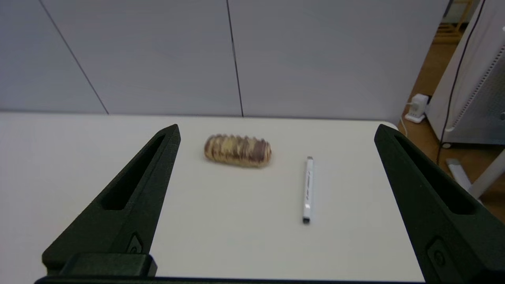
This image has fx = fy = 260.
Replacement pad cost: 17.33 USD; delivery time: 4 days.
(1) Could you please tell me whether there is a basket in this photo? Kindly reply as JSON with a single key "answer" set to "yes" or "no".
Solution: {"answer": "no"}
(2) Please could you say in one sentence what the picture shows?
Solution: The picture shows a black two-fingered gripper above a white table with a brown striped object and a slim white stick on it.
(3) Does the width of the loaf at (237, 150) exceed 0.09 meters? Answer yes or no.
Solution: No.
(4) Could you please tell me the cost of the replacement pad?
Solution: 17.33 USD
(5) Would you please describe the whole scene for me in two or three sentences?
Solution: Two black gripper fingers reach over a white tabletop that holds a brown, striped, loaf-like object and a slim white, marker-like stick with a dark end. Pale grey panels stand behind the table. At the right, there is a brown floor, a dark cable and part of a pale object with a grille.
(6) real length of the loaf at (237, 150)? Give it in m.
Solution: Probably 0.152 meters.
